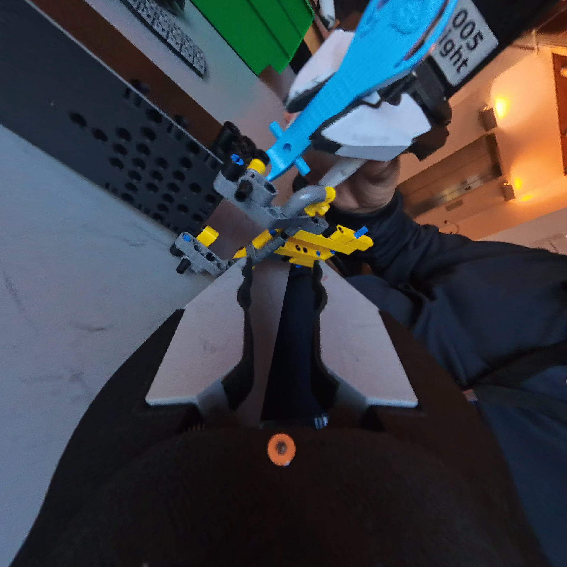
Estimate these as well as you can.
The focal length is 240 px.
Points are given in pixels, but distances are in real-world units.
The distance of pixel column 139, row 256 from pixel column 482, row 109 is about 630.8 centimeters.
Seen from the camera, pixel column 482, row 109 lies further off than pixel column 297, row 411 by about 407.6 centimeters.
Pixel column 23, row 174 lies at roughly 10.4 centimeters from the camera.
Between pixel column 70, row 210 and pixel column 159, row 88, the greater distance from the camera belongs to pixel column 70, row 210.
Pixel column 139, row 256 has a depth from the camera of 12.9 centimeters.
